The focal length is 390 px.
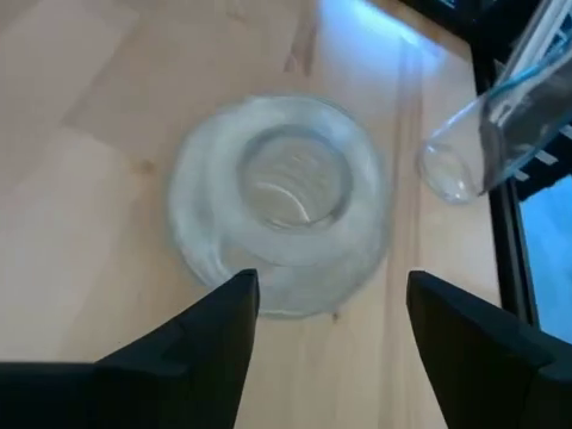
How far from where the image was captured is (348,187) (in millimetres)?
239

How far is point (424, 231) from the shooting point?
10.11 inches

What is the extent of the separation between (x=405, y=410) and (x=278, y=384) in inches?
2.76

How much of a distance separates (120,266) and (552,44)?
42.2 cm

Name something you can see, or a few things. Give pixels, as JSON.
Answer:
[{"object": "clear ribbed vase", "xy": [284, 203]}]

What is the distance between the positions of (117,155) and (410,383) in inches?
7.48

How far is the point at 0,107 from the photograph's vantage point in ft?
0.590

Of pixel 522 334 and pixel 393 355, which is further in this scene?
pixel 393 355

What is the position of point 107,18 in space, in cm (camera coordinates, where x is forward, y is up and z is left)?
(23.1, 11.7, 10.6)

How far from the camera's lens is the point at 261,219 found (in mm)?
203

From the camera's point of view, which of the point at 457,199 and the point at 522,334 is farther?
the point at 457,199

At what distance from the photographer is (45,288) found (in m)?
0.153

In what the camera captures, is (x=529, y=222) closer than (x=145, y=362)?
No

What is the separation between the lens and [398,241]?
0.797ft

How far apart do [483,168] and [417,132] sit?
57 mm

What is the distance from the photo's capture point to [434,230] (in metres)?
0.261

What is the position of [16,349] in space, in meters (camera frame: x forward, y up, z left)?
(0.141, -0.049, 0.098)

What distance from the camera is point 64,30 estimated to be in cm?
21.4
